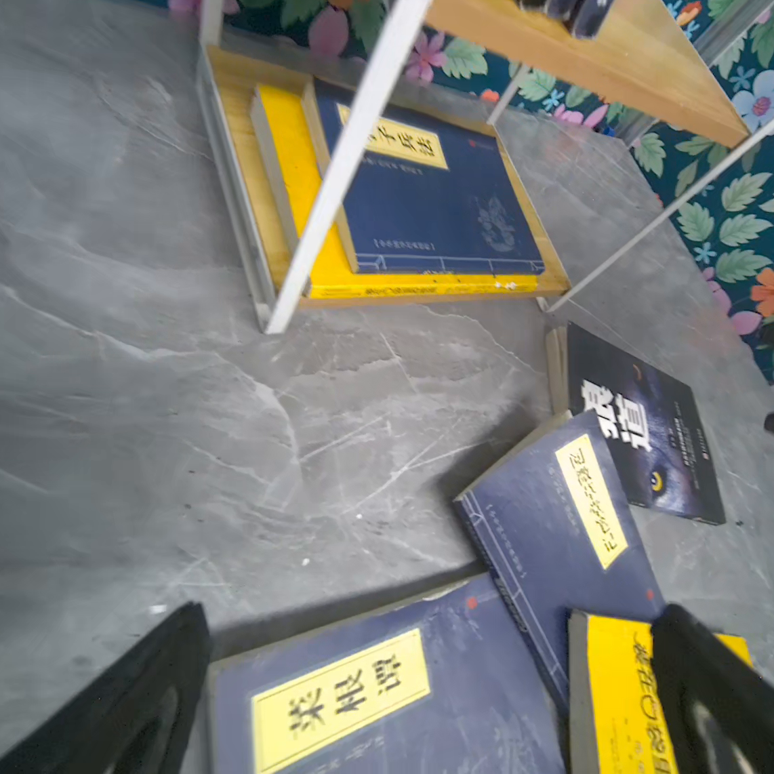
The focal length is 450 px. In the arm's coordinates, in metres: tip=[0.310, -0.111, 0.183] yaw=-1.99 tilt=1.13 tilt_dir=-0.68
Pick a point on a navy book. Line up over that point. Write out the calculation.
Navy book: pixel (547, 512)
Spot straight below the gripper: (273, 664)
Gap right in the picture ≈ 0.171 m
Gap up in the picture ≈ 0.090 m
Picture right, in the arm's axes = (cos(yaw), sin(yaw)) = (cos(-1.99), sin(-1.99)) = (-0.407, -0.913)
Picture up, in the arm's axes = (-sin(yaw), cos(yaw)) = (0.913, -0.407)
Move = gap right · picture right + gap up · picture up = 0.171 · (-0.407, -0.913) + 0.090 · (0.913, -0.407) = (0.013, -0.193) m
Target = tip + move = (0.310, -0.111) + (0.013, -0.193) = (0.323, -0.304) m
Length of the move = √(0.013² + (-0.193)²) = 0.193 m
Lined up before moving (within 0.02 m)? 0.193 ≥ 0.02, so no
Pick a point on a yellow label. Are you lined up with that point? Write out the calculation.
Yellow label: pixel (312, 710)
Spot straight below the gripper: (273, 664)
Gap right in the picture ≈ 0.022 m
Gap up in the picture ≈ -0.017 m
Picture right, in the arm's axes = (cos(yaw), sin(yaw)) = (cos(-1.99), sin(-1.99)) = (-0.407, -0.913)
Picture up, in the arm's axes = (-sin(yaw), cos(yaw)) = (0.913, -0.407)
Move = gap right · picture right + gap up · picture up = 0.022 · (-0.407, -0.913) + (-0.017) · (0.913, -0.407) = (-0.024, -0.013) m
Target = tip + move = (0.310, -0.111) + (-0.024, -0.013) = (0.286, -0.124) m
Length of the move = √((-0.024)² + (-0.013)²) = 0.027 m
Lined up (within 0.02 m)? 0.027 ≥ 0.02, so no
